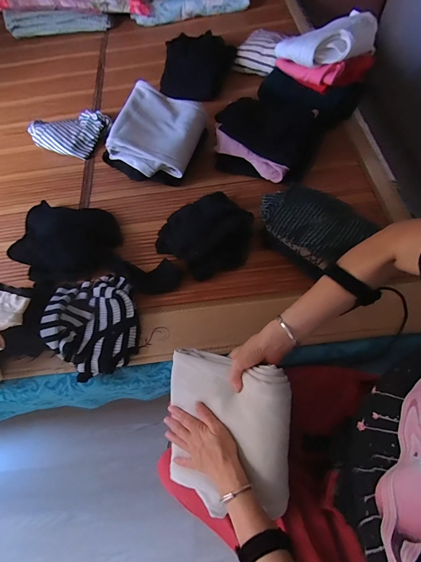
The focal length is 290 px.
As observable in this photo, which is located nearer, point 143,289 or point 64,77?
point 143,289

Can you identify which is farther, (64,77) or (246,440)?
(64,77)

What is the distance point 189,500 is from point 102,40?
174.2cm

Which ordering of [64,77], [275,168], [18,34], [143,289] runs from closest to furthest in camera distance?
1. [143,289]
2. [275,168]
3. [64,77]
4. [18,34]

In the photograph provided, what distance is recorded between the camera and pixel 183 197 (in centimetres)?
87.9

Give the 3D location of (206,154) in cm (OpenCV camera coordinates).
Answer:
(-1.3, -38.5, 89.5)

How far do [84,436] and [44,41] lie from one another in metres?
1.740

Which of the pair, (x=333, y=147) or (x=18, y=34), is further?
(x=18, y=34)

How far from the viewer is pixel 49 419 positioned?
43.54 inches

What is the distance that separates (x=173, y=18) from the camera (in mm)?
1329

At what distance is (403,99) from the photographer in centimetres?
115.3

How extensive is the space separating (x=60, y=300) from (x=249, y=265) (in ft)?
1.465

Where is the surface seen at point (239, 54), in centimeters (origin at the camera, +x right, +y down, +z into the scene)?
(11.0, -84.8, 109.9)

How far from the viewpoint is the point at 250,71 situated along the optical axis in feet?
3.519

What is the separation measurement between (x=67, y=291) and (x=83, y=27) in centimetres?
135.6

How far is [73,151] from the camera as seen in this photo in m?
0.994

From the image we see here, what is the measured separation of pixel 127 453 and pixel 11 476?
0.399m

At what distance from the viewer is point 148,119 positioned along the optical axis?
2.772 feet

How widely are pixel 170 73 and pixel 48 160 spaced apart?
22.93 inches

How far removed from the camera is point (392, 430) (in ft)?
0.946

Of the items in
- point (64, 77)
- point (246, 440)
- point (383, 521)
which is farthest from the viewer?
point (64, 77)

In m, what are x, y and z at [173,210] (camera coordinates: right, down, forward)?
(-0.109, -0.207, 0.858)

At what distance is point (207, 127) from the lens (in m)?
0.948
